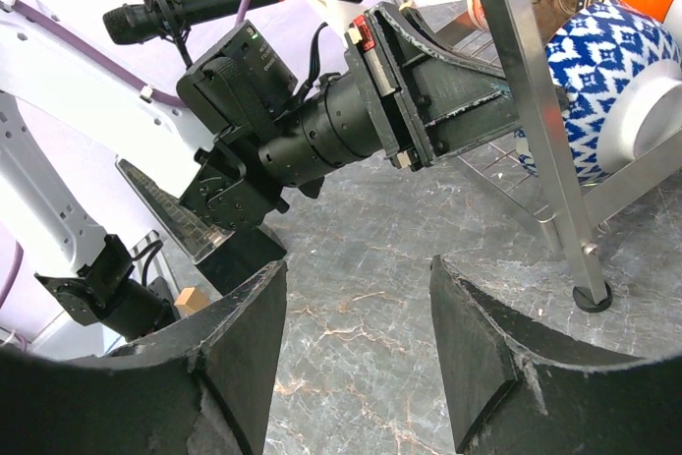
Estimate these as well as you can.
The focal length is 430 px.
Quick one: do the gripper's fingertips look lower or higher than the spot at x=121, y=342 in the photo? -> higher
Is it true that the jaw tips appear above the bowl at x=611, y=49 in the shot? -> no
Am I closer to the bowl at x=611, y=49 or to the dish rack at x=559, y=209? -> the dish rack
